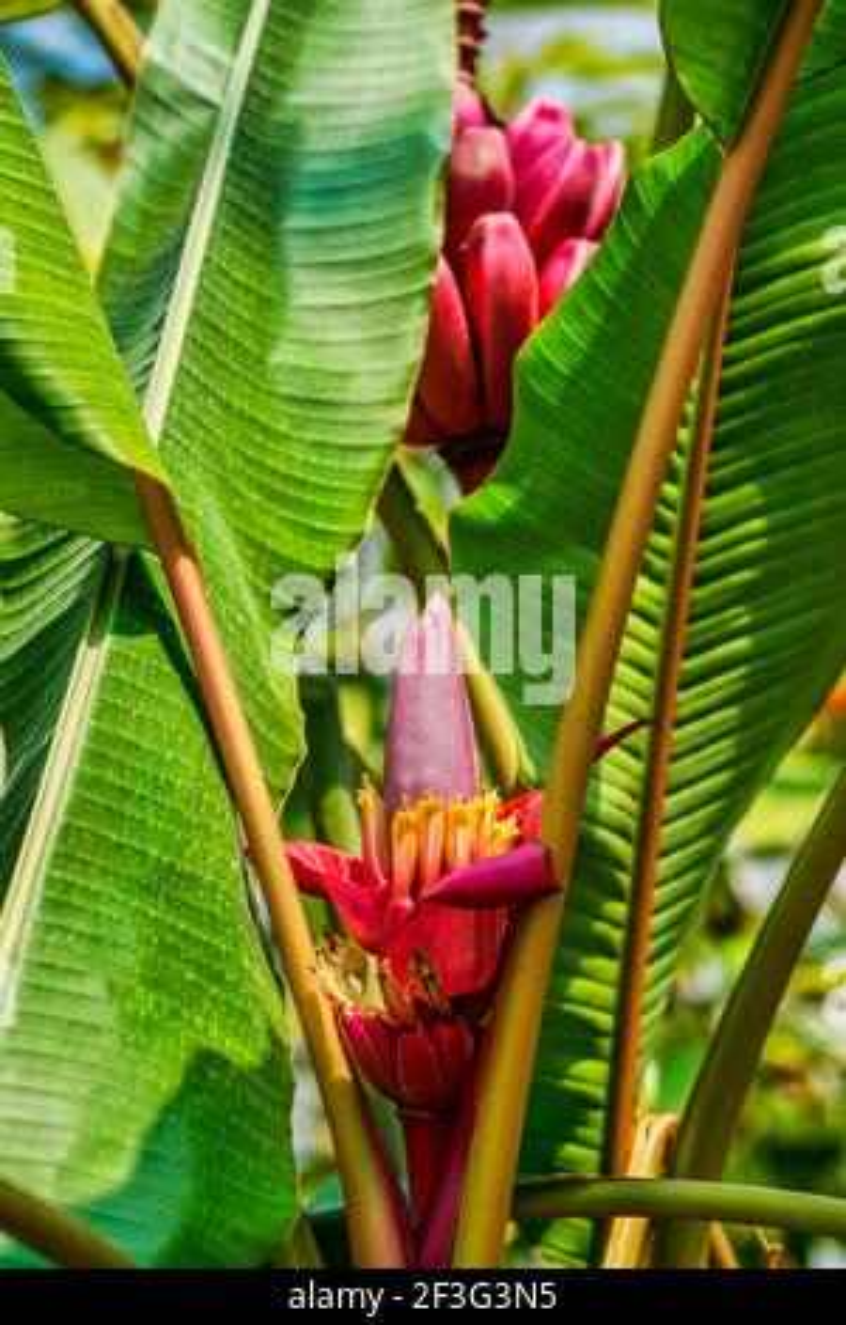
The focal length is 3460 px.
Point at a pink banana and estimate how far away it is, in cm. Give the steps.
Pixel: (500, 305)
Edge pixels: (500, 212), (500, 429)
Size in pixels = 429 - 212 = 217 px
Real size ~ 8.5 cm
Distance from the camera = focal length * real size / size in pixels = 3460 * 8.5 / 217 = 135.5 cm
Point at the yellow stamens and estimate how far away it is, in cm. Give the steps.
Pixel: (430, 838)
Edge pixels: (424, 892), (432, 796)
Size in pixels = sqrt((432 - 424)**2 + (892 - 796)**2) = 96 px
Real size ~ 3.0 cm
Distance from the camera = focal length * real size / size in pixels = 3460 * 3.0 / 96 = 108.1 cm
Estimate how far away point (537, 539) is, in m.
1.214
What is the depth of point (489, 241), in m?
1.360
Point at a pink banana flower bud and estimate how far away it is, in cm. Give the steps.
Pixel: (430, 920)
Edge pixels: (421, 1258), (438, 599)
Size in pixels = sqrt((438 - 421)**2 + (1258 - 599)**2) = 659 px
Real size ~ 20.3 cm
Distance from the camera = focal length * real size / size in pixels = 3460 * 20.3 / 659 = 106.6 cm
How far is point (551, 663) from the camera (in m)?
1.220
